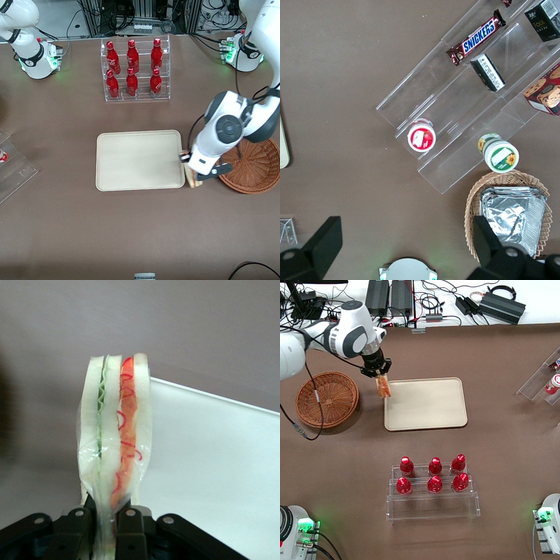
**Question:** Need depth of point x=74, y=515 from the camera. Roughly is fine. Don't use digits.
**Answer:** Four inches.

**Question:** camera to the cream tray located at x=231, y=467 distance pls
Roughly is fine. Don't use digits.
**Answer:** Thirteen inches.

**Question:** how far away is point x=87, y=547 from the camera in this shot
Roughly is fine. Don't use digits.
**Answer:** Four inches.

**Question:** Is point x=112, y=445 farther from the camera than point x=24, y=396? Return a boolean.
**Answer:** False

